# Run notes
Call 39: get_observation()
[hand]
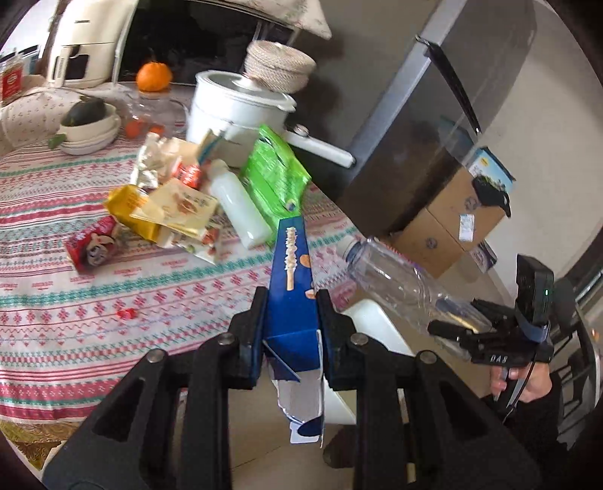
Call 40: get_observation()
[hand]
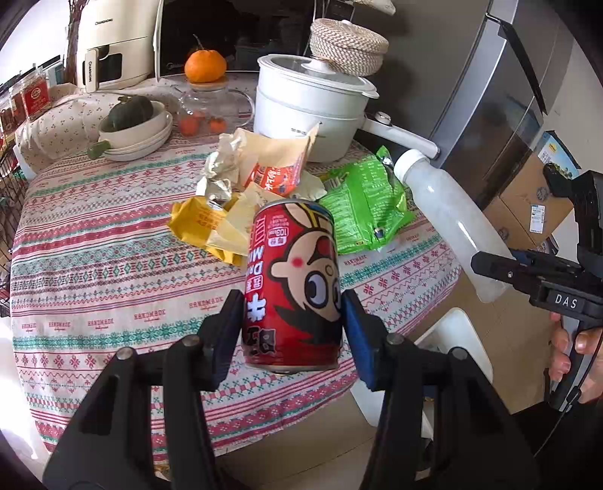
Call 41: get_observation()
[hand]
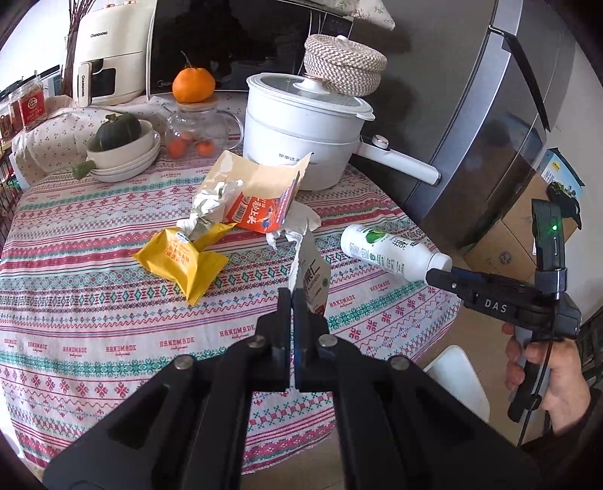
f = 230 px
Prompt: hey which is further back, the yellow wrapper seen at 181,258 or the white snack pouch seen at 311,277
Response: the yellow wrapper

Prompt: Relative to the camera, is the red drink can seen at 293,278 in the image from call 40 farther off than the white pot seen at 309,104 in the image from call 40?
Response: no

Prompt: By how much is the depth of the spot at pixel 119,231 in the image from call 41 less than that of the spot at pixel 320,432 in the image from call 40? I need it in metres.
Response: 0.117 meters

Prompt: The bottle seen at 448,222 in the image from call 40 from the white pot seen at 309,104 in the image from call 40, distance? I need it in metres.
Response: 0.280 meters

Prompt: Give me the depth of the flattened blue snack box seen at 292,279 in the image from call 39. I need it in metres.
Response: 0.121 meters

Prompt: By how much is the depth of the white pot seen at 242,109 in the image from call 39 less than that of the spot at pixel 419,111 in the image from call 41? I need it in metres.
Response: 0.070 meters

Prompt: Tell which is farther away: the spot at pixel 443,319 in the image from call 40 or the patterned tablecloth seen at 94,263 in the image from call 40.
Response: the spot at pixel 443,319 in the image from call 40

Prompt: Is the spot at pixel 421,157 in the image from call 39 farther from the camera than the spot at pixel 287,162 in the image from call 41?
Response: yes

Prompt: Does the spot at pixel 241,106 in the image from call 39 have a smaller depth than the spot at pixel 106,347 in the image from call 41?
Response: no

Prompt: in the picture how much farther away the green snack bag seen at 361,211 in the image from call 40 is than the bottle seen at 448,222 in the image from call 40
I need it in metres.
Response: 0.141 meters

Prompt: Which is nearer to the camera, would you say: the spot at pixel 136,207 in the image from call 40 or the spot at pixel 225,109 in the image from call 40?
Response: the spot at pixel 136,207 in the image from call 40

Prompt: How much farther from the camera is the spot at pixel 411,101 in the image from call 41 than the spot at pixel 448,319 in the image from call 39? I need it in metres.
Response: 0.265 meters

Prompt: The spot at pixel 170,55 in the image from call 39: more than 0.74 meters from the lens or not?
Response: no

